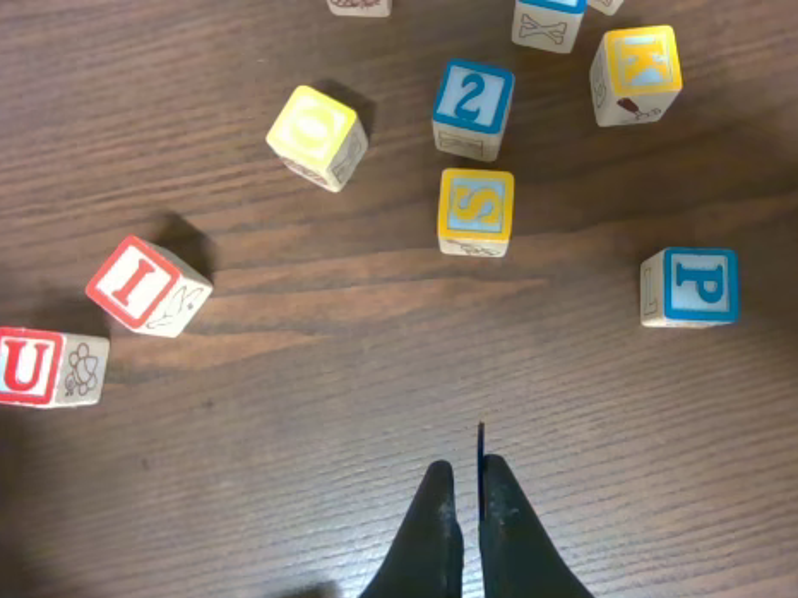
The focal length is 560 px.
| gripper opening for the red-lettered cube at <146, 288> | 4.1 cm |
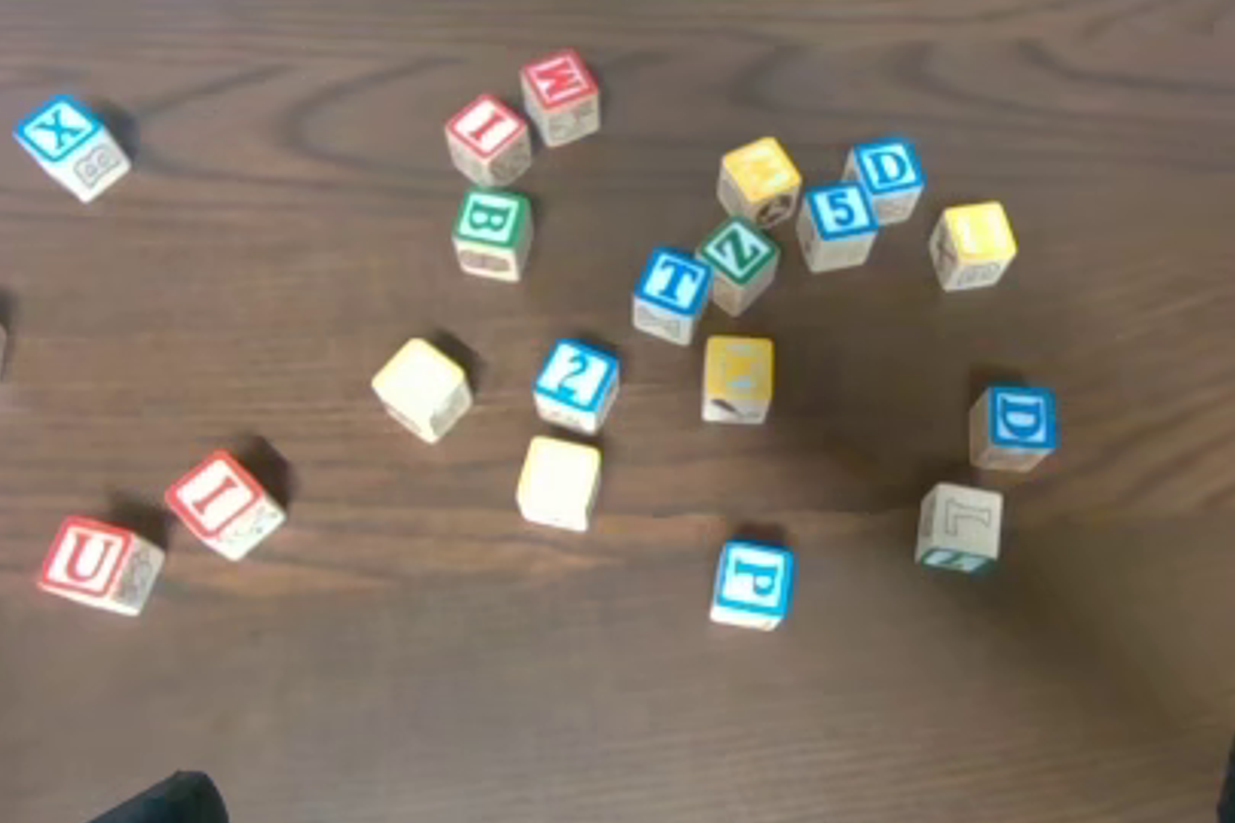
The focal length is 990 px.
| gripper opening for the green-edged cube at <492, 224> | 3.5 cm |
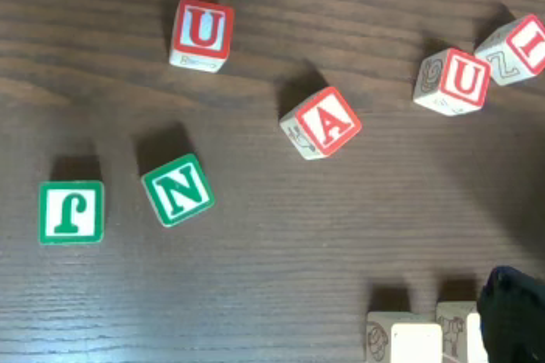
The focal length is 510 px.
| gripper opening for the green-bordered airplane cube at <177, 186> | 3.1 cm |
